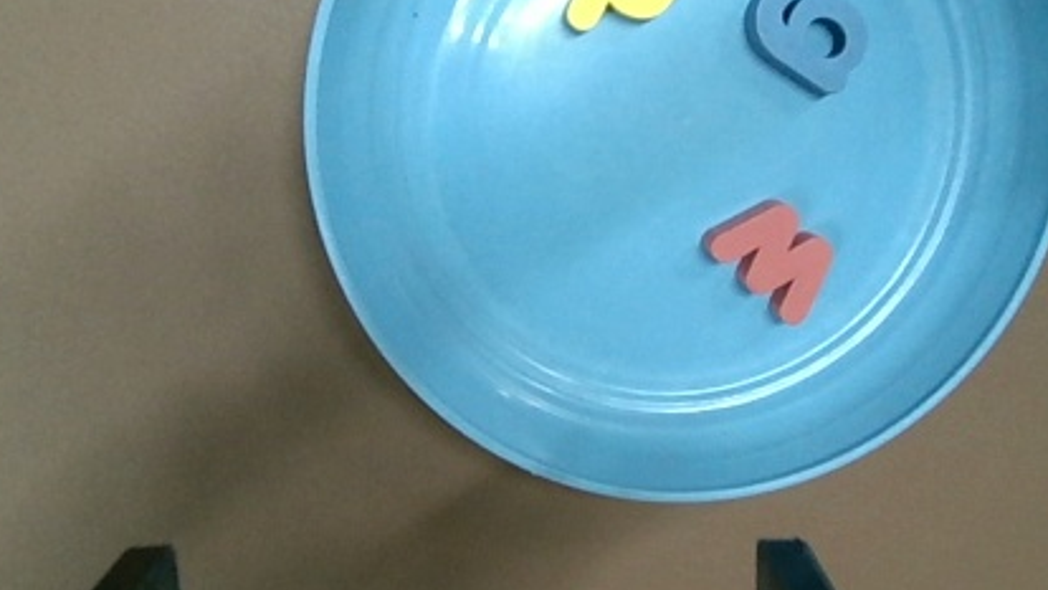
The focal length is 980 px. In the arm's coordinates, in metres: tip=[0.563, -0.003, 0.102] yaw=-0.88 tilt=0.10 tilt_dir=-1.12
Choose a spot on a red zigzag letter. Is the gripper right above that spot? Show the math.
Red zigzag letter: pixel (786, 259)
Where the gripper would land: (456, 391)
Error right in the picture ~ 0.090 m
Error up in the picture ~ 0.028 m
Picture right, in the arm's axes = (cos(yaw), sin(yaw)) = (cos(-0.88), sin(-0.88)) = (0.637, -0.771)
Picture up, in the arm's axes = (-sin(yaw), cos(yaw)) = (0.771, 0.637)
Move = error right * picture right + error up * picture up = 0.090 * (0.637, -0.771) + 0.028 * (0.771, 0.637) = (0.079, -0.052) m
Target = tip + move = (0.563, -0.003) + (0.079, -0.052) = (0.642, -0.055) m
Distance to move = sqrt(0.079**2 + (-0.052)**2) = 0.095 m
Lined up (within 0.02 m)? 0.095 >= 0.02, so no
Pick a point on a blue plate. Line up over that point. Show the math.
Blue plate: pixel (525, 175)
Where the gripper would land: (456, 391)
Error right in the picture ~ 0.020 m
Error up in the picture ~ 0.052 m
Picture right, in the arm's axes = (cos(yaw), sin(yaw)) = (cos(-0.88), sin(-0.88)) = (0.637, -0.771)
Picture up, in the arm's axes = (-sin(yaw), cos(yaw)) = (0.771, 0.637)
Move = error right * picture right + error up * picture up = 0.020 * (0.637, -0.771) + 0.052 * (0.771, 0.637) = (0.053, 0.018) m
Target = tip + move = (0.563, -0.003) + (0.053, 0.018) = (0.616, 0.015) m
Distance to move = sqrt(0.053**2 + 0.018**2) = 0.056 m
Lined up before moving (within 0.02 m)? 0.056 >= 0.02, so no
